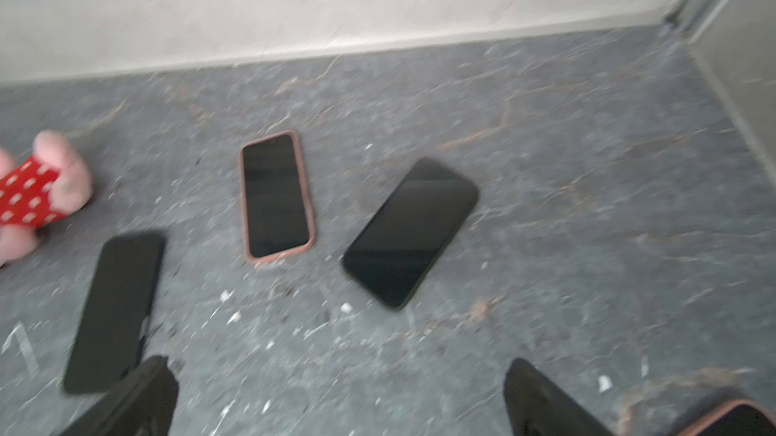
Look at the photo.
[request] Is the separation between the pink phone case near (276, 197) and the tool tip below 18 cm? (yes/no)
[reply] No.
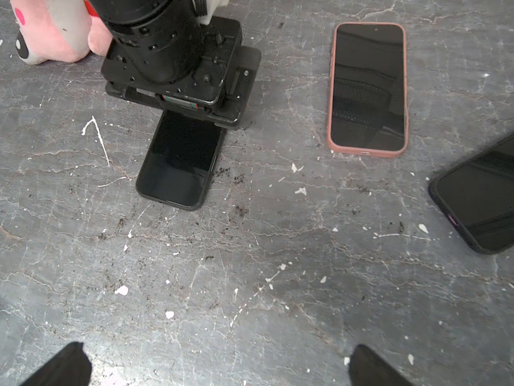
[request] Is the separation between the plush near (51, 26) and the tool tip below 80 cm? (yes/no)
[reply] Yes.
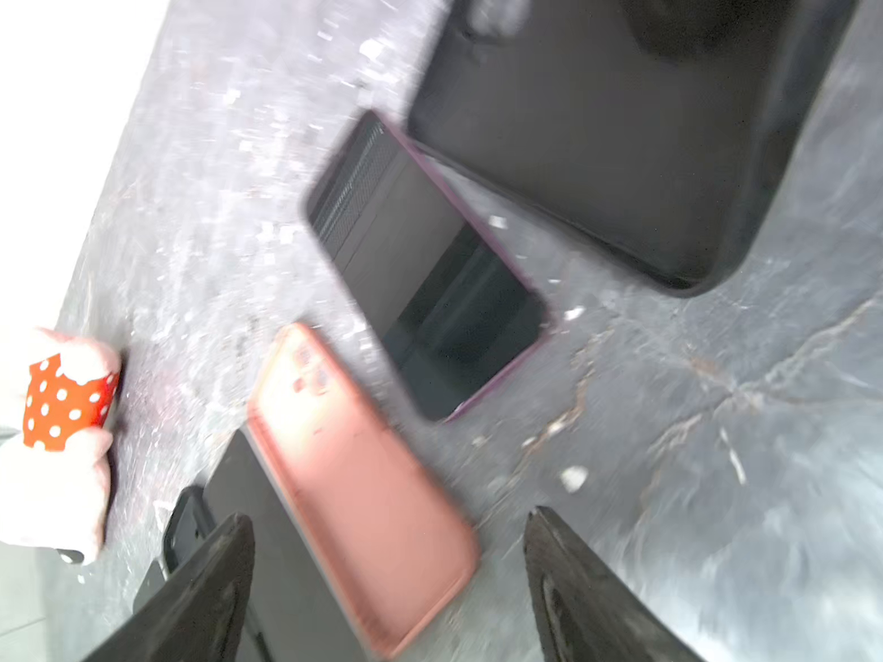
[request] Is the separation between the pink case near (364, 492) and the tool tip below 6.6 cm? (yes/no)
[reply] No.
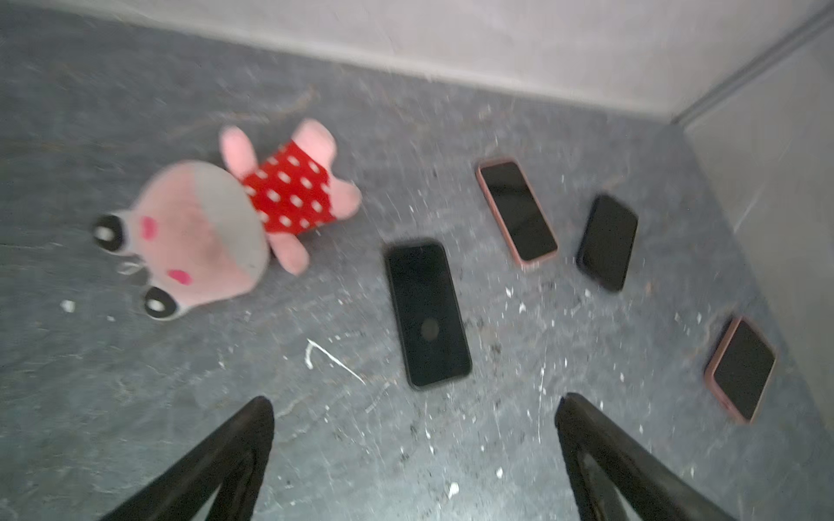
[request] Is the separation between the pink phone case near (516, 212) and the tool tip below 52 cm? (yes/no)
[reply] Yes.
